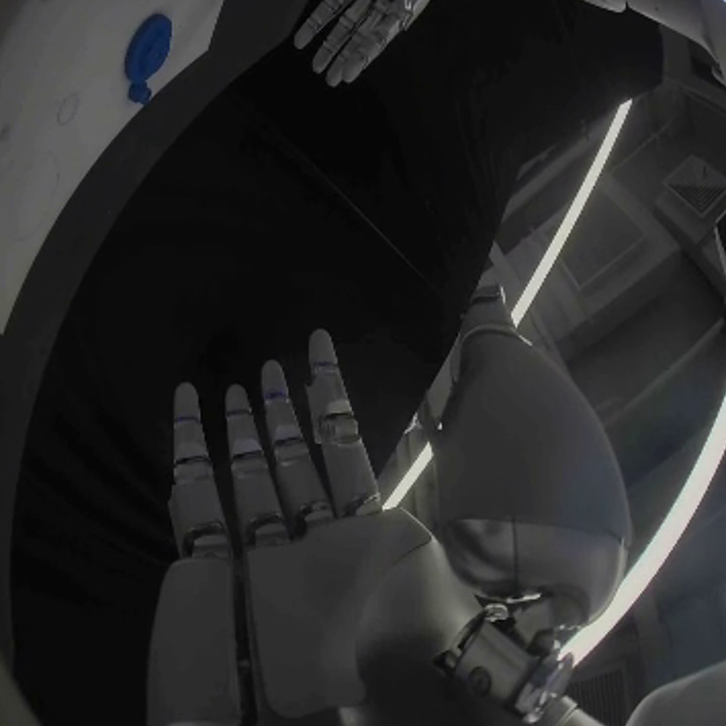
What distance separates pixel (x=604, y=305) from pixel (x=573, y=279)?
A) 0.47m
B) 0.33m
B)
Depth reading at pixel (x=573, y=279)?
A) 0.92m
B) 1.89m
B)
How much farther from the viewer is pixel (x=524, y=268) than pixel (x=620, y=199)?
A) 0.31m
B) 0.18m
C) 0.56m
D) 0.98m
D)
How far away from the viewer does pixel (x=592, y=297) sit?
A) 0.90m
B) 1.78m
B)
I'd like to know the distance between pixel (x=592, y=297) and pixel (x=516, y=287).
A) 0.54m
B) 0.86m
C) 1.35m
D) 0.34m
B)
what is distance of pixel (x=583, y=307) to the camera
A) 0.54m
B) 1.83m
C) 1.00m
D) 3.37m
B)
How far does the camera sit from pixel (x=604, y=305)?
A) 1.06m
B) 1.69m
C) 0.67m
B)
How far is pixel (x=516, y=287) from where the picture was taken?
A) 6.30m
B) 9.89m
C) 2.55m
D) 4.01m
C)
